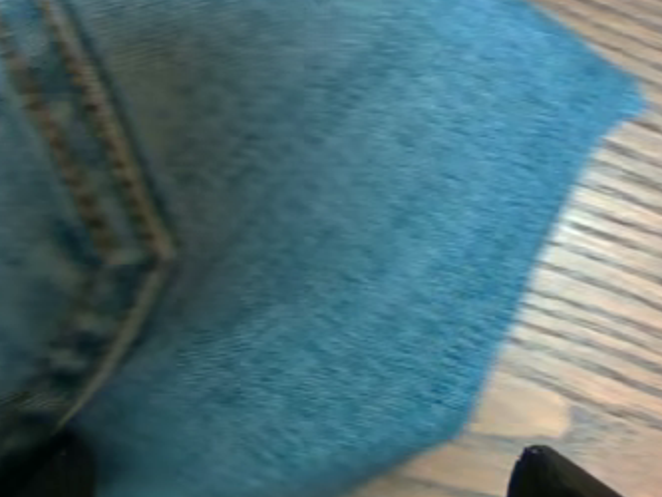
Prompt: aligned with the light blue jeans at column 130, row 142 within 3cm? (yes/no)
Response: no

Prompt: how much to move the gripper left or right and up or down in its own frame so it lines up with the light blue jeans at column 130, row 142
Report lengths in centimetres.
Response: left 3.4cm, up 3.4cm

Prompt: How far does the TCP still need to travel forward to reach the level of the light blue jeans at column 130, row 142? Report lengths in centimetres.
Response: 5.2cm

